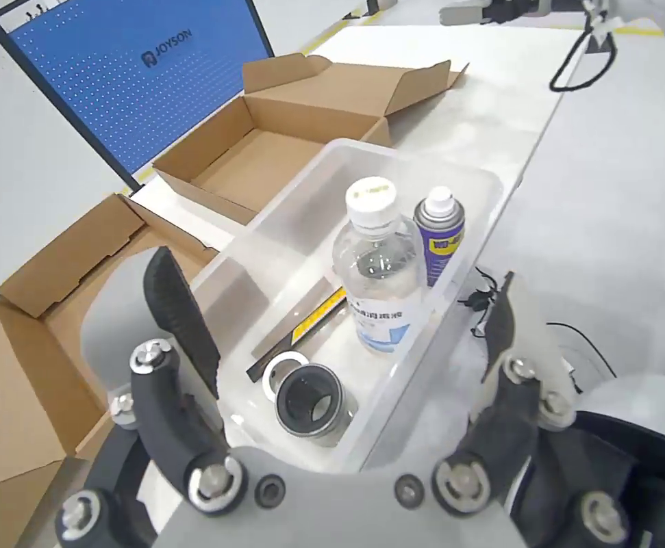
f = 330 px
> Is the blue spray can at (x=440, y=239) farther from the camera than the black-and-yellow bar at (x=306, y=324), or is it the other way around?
It would be the black-and-yellow bar.
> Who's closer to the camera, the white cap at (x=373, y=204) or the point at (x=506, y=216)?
The white cap at (x=373, y=204) is nearer the lens.
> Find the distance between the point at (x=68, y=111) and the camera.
That's 183 cm.
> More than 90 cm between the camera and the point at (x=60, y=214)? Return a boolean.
True
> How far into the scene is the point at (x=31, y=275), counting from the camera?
Roughly 46 cm from the viewpoint.
